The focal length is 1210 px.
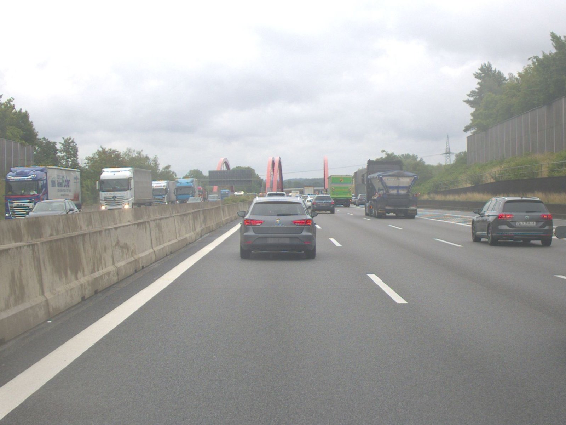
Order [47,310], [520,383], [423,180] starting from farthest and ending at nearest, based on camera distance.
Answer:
[423,180] > [47,310] > [520,383]

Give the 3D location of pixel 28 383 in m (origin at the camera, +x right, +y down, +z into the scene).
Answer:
(-2.02, 1.34, 9.62)

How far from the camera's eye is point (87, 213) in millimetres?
41264

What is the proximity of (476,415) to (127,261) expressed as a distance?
12900mm

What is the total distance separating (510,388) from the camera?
967cm

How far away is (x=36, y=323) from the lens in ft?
42.5

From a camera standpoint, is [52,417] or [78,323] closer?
[52,417]

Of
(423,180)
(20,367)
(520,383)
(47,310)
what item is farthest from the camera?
(423,180)

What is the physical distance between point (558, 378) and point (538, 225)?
23.6 metres

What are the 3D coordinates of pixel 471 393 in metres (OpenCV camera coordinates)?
(1.43, 1.36, 9.20)

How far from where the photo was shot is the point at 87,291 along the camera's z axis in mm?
16365

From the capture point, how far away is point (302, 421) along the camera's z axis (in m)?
8.10

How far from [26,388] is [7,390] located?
0.22 m

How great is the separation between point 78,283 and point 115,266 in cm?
313

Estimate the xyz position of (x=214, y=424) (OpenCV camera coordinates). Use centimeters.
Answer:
(-45, 138, 798)

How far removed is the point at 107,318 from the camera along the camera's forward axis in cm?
1453

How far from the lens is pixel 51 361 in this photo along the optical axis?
10.8 m

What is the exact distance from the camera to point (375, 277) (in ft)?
71.9

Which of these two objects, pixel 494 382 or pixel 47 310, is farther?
pixel 47 310

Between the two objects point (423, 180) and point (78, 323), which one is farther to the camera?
point (423, 180)

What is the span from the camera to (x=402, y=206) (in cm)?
7344

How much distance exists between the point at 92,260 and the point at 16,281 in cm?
479

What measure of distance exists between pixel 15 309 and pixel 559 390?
5.68 metres
